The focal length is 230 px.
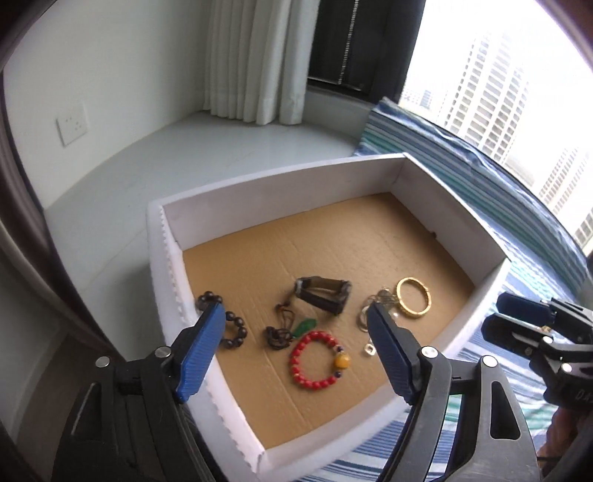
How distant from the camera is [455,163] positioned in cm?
51.9

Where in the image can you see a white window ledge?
[185, 148]

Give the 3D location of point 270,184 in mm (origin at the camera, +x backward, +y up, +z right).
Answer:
(-311, 86, -34)

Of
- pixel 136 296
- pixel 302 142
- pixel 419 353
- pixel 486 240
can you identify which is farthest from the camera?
pixel 302 142

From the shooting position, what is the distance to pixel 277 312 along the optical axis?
0.897 feet

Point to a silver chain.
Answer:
(377, 298)

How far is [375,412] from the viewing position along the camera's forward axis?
0.131 metres

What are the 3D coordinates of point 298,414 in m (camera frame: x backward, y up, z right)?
(-0.197, -0.180, 0.004)

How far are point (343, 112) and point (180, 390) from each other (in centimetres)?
75.1

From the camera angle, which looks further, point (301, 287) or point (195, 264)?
point (195, 264)

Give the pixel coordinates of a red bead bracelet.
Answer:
(318, 362)

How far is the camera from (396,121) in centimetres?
55.1

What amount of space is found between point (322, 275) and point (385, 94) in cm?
67.8

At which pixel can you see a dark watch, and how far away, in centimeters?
(322, 294), 28.3 centimeters

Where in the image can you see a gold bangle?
(400,296)

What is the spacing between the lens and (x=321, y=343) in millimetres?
253

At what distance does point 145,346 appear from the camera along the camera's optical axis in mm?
219

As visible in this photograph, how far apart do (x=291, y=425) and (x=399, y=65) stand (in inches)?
36.00

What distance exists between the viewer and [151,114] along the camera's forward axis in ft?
1.760

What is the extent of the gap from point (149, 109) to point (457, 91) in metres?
1.014

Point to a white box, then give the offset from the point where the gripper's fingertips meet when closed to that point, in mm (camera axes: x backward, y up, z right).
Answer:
[259, 193], offset (-182, 109, -49)

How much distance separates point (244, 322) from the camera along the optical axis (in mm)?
259

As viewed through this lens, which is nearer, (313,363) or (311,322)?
(313,363)
